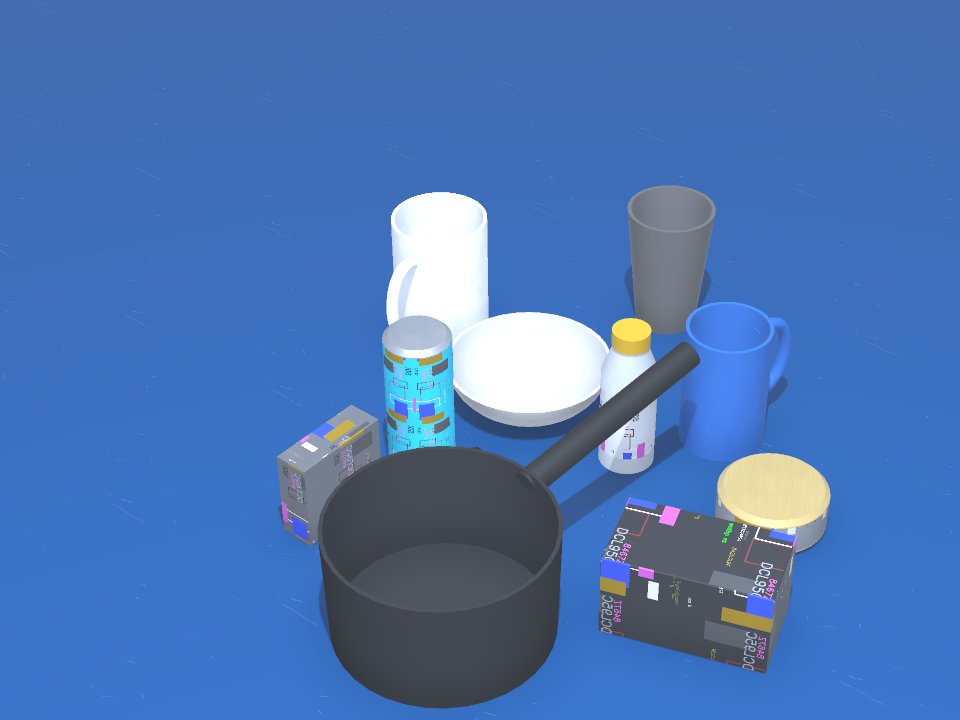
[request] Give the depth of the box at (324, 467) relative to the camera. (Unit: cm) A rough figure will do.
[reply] About 136 cm
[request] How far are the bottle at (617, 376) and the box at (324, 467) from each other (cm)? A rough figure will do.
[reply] About 23 cm
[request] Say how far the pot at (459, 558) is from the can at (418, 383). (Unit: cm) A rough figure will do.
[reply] About 13 cm
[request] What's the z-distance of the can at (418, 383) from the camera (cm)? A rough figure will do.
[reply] About 137 cm
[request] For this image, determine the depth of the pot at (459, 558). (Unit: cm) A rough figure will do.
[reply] About 136 cm
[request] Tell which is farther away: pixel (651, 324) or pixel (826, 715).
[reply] Pixel (651, 324)
